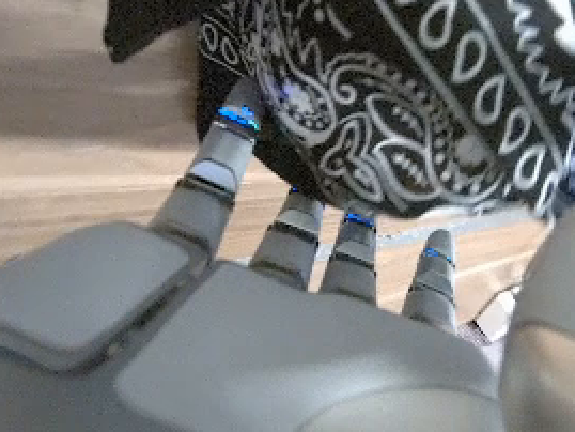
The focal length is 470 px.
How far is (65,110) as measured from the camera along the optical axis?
0.201m

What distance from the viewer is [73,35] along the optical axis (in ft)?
0.594

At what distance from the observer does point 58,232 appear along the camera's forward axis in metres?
0.244

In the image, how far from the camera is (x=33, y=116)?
0.198 m
